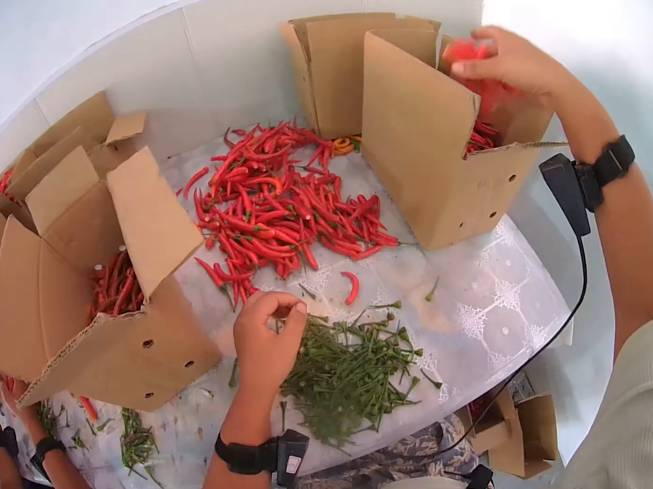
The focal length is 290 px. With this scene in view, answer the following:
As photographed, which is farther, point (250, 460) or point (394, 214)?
point (394, 214)

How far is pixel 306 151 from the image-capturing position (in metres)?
0.582

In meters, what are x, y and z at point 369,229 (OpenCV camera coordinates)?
(0.067, -0.024, 0.442)

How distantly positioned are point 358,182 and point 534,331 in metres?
0.399

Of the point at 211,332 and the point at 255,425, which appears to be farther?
the point at 211,332

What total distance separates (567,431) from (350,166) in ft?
4.249

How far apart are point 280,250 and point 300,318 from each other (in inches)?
5.59

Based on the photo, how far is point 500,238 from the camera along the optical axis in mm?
438

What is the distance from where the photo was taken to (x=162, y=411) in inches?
12.10

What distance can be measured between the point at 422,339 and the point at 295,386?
0.178 meters

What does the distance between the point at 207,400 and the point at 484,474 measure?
0.451 metres

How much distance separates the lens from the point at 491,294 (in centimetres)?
38.1

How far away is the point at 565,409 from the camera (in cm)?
67.2

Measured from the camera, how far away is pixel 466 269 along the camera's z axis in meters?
0.406

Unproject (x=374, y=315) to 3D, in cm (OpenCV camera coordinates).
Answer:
(6.5, 9.7, 37.8)

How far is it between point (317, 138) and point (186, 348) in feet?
1.545

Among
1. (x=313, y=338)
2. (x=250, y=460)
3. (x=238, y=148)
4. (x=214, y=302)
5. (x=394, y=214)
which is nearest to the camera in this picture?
(x=250, y=460)

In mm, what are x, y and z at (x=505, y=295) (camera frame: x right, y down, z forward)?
(278, 74, 377)

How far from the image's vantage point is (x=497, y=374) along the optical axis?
12.60 inches

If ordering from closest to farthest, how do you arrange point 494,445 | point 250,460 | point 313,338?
point 250,460, point 313,338, point 494,445

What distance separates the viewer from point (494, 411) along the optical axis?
28.11 inches

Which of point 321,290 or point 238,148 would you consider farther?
point 238,148

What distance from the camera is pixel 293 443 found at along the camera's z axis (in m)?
0.247
